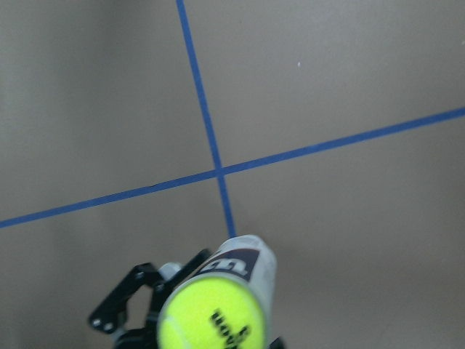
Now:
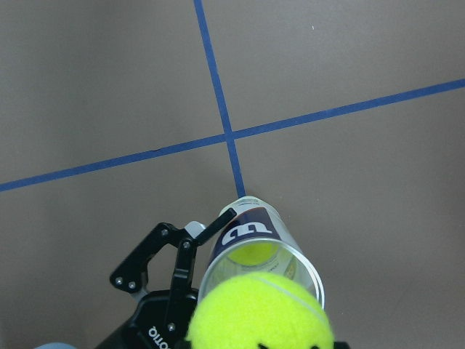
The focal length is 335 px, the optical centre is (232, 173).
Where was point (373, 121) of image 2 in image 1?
[358, 156]
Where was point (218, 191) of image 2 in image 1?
[209, 224]
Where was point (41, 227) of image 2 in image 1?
[50, 257]
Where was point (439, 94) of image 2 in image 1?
[425, 127]
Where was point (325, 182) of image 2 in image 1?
[312, 215]
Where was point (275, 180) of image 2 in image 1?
[263, 214]
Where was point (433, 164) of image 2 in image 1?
[420, 198]
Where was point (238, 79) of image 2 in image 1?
[227, 117]
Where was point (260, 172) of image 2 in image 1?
[249, 206]
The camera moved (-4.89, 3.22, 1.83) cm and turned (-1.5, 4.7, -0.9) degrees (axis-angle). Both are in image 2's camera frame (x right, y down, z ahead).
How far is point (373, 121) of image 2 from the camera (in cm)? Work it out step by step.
Same point in image 1: (358, 156)
Lens distortion: small
With the camera's turn undone = (358, 156) rotated by (1.5, -4.7, 0.9) degrees = (328, 149)
Shift in x = 328 - 373 = -45 px
Pixels from centre = 328 - 232 = 96 px
Depth = (focal length · move right - pixels from centre · move ahead) / shift = (335 · (-4.89) - 96 · 1.83) / (-45) = (-1638.15 - 175.68) / (-45) = -1813.83 / (-45) = 40.3 cm
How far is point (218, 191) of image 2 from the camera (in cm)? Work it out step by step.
Same point in image 1: (209, 224)
Lens distortion: small
With the camera's turn undone = (209, 224) rotated by (1.5, -4.7, 0.9) degrees = (181, 215)
Shift in x = 181 - 218 = -37 px
Pixels from centre = 181 - 232 = -51 px
Depth = (focal length · move right - pixels from centre · move ahead) / shift = (335 · (-4.89) - (-51) · 1.83) / (-37) = (-1638.15 - (-93.33)) / (-37) = -1544.82 / (-37) = 41.8 cm
